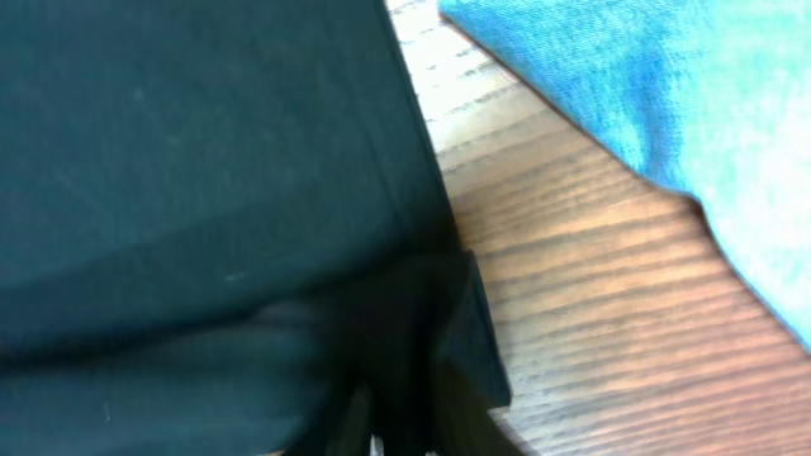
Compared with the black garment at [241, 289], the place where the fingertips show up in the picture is lower.
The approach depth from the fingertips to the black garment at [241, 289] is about 6.5 centimeters.
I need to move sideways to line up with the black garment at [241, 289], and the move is 6.4 centimeters to the left.
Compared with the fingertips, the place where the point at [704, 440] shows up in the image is lower.
